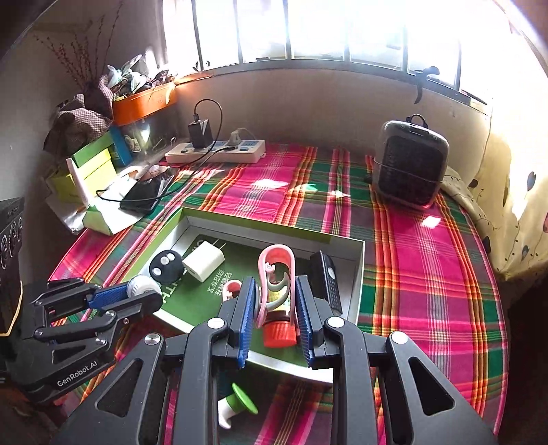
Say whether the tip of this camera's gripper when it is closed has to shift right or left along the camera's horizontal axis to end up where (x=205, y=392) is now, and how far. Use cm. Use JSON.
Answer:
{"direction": "left", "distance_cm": 2.1}

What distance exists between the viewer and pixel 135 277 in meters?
0.141

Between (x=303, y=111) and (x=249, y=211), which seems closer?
(x=249, y=211)

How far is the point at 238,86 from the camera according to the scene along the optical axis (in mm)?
473

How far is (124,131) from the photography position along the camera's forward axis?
48.9cm

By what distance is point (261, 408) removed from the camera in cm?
13.0

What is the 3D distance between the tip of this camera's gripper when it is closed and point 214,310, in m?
0.106

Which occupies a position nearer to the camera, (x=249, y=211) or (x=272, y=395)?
(x=272, y=395)

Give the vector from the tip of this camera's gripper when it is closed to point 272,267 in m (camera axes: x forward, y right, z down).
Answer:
(-0.006, -0.001, -0.014)

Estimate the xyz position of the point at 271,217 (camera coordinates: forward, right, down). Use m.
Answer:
(0.300, -0.002, -0.017)

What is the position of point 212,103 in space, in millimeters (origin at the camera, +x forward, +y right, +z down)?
(530, -180, -376)

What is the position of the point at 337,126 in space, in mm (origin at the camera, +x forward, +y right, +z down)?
(451, 157, -251)

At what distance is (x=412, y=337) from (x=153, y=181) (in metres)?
0.494

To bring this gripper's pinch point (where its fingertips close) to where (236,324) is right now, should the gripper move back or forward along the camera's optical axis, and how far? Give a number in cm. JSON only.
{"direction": "back", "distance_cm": 5.0}

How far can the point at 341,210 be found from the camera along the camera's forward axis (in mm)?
303

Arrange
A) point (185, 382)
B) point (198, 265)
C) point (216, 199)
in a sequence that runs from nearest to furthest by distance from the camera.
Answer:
point (185, 382) < point (198, 265) < point (216, 199)

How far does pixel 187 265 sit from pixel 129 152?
57.4 cm

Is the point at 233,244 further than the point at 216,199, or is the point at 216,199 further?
the point at 216,199

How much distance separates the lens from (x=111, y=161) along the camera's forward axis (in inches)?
19.33

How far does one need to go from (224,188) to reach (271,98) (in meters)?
0.298

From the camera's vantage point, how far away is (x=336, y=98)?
1.339 feet

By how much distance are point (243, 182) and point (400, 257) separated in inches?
11.31

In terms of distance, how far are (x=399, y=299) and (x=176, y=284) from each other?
0.255 metres

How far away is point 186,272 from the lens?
0.237 m

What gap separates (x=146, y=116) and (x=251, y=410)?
2.213ft

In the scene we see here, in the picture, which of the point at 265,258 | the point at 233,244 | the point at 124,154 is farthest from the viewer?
the point at 124,154

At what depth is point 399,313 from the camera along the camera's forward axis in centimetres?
18.1
